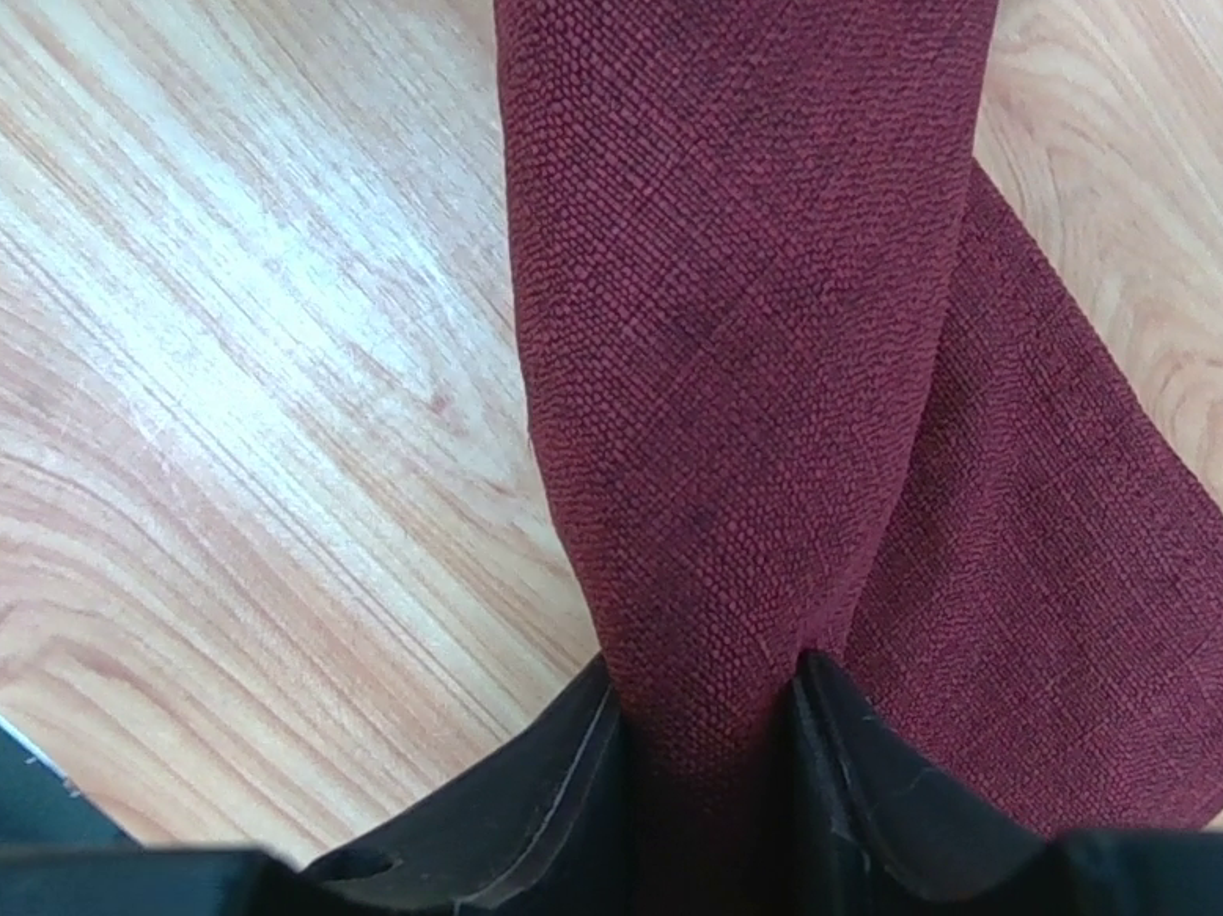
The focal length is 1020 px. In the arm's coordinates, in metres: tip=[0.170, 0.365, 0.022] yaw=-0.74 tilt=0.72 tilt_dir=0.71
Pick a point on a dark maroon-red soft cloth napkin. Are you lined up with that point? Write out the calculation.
Dark maroon-red soft cloth napkin: pixel (865, 472)
Spot straight below the gripper: (704, 676)
Gap right in the picture ≈ 0.019 m
Gap up in the picture ≈ 0.031 m
Picture right, in the arm's axes = (cos(yaw), sin(yaw)) = (cos(-0.74), sin(-0.74)) = (0.738, -0.674)
Picture up, in the arm's axes = (-sin(yaw), cos(yaw)) = (0.674, 0.738)
Move = gap right × picture right + gap up × picture up = 0.019 × (0.738, -0.674) + 0.031 × (0.674, 0.738) = (0.035, 0.010) m
Goal = tip + move = (0.170, 0.365) + (0.035, 0.010) = (0.205, 0.375) m
Distance to move = √(0.035² + 0.010²) = 0.036 m
Lined up (within 0.02 m)? 0.036 ≥ 0.02, so no
